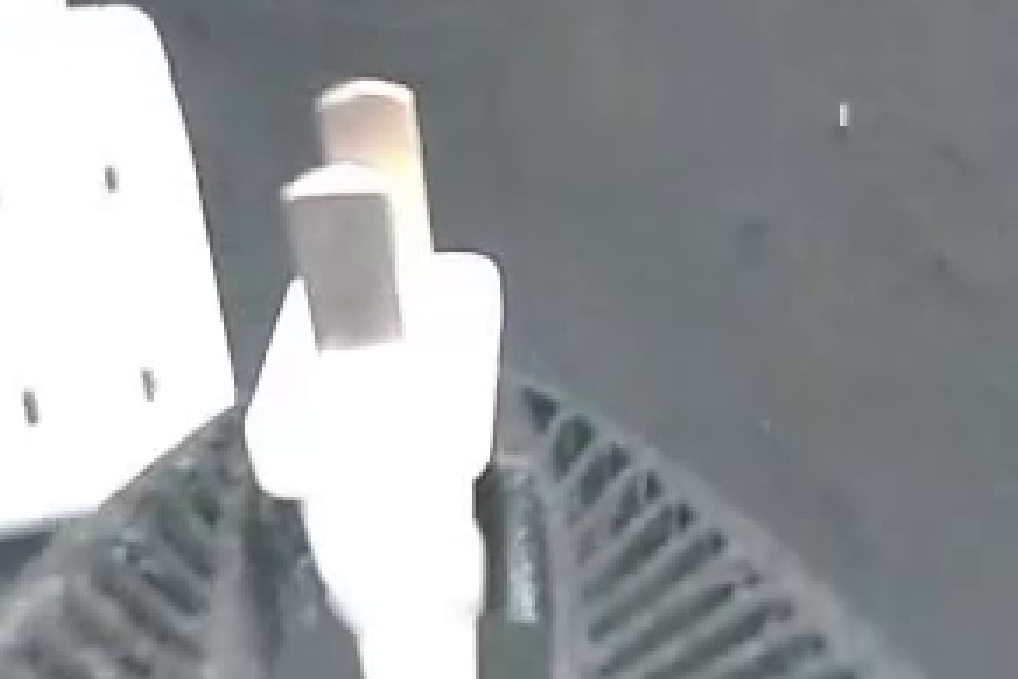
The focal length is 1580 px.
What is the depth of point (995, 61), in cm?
24.5
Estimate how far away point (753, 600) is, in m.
0.100
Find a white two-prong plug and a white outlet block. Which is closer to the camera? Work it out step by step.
White two-prong plug: at (379, 358), depth ≈ 11.2 cm
White outlet block: at (40, 316), depth ≈ 16.2 cm
Depths: 11.2 < 16.2
Answer: white two-prong plug
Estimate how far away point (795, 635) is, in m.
0.096
